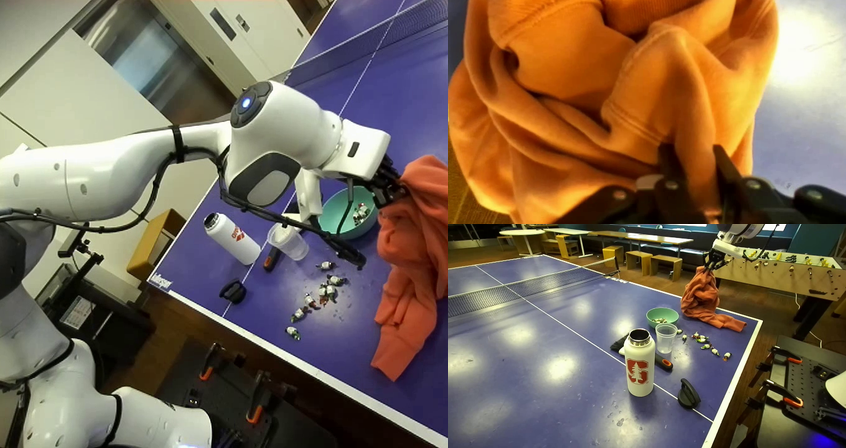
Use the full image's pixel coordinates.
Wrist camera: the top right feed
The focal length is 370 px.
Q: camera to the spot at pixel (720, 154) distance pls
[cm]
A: 15.6
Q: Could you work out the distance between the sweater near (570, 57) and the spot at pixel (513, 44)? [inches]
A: 1.2
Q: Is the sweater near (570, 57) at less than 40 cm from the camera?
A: Yes.
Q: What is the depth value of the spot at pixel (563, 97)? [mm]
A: 195
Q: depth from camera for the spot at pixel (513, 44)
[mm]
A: 186
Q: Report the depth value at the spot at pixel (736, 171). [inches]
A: 5.6
